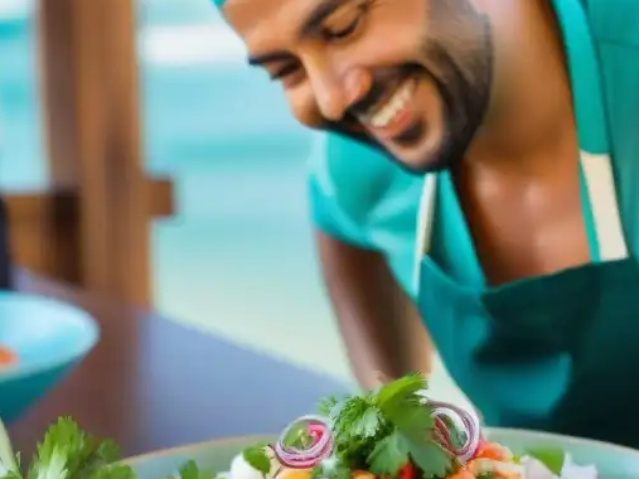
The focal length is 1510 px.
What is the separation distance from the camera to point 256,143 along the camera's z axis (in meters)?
14.0

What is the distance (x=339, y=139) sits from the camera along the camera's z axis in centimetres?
182

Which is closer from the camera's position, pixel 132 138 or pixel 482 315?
pixel 482 315

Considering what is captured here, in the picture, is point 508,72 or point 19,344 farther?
point 19,344

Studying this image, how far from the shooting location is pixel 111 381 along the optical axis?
1.91 m

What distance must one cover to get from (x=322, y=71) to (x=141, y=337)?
84 cm

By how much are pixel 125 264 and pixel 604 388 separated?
2.17m

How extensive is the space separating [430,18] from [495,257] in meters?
0.34

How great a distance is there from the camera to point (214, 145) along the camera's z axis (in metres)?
14.2

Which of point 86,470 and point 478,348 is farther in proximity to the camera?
point 478,348

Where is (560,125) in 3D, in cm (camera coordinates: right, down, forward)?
(24, -12, 153)

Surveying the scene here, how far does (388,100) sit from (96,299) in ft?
3.67

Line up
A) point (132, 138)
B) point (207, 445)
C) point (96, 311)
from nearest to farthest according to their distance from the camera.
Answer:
point (207, 445), point (96, 311), point (132, 138)

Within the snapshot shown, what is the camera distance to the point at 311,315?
11.1m

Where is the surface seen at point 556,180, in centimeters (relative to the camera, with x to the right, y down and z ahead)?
(24, -6, 155)

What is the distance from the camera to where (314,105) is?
1455mm

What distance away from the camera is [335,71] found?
4.63 ft

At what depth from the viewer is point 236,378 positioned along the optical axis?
190 cm

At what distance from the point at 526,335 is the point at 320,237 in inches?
18.0

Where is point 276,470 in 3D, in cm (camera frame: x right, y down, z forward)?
(-3, 15, 95)

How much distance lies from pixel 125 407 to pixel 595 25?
708 millimetres

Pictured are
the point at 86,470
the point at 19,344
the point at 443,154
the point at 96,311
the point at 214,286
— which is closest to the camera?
the point at 86,470

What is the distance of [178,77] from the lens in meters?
14.8
